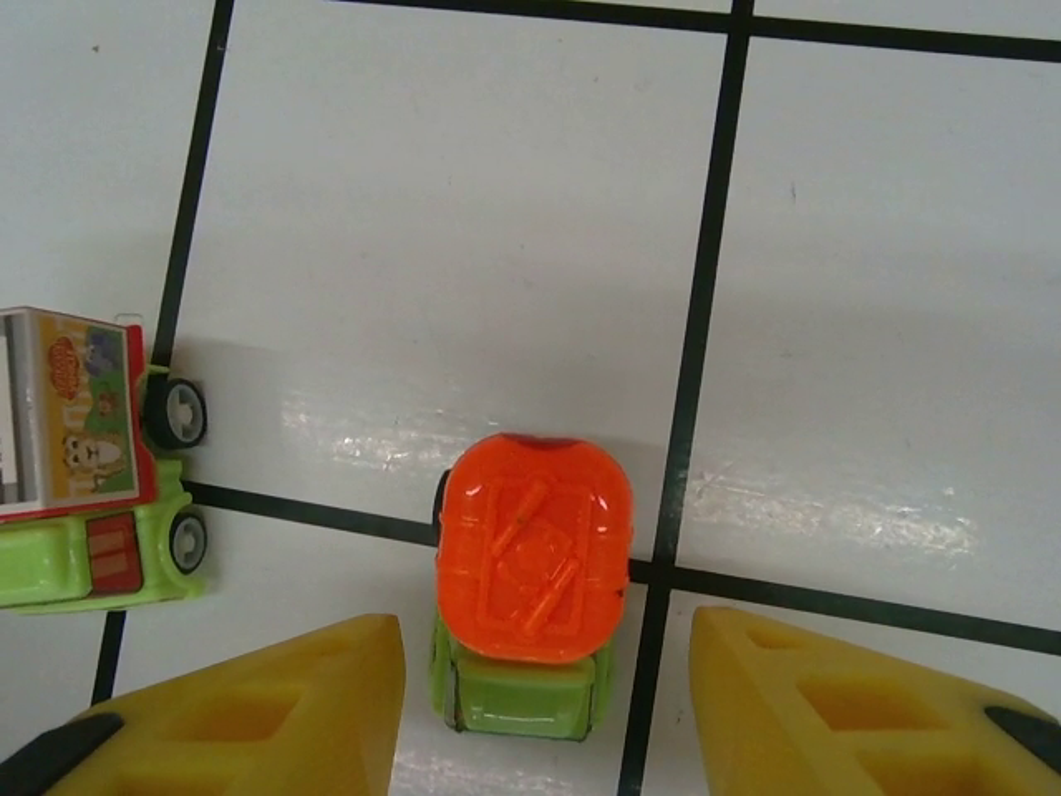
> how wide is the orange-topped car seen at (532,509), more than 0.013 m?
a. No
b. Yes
b
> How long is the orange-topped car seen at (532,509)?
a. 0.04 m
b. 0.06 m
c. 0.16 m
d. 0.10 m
a
